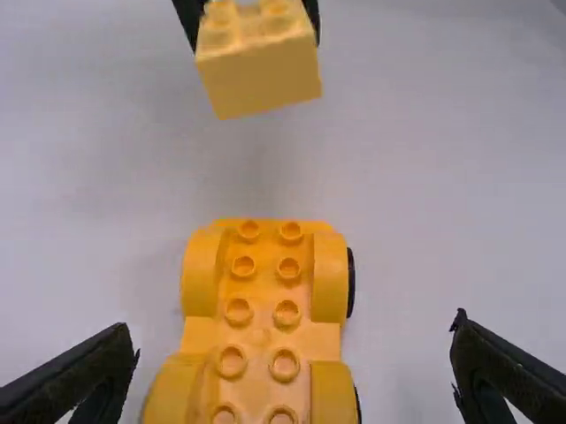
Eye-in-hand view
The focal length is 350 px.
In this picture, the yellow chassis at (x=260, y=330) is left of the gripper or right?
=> left
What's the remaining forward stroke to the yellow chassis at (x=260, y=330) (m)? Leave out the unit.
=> 0.012
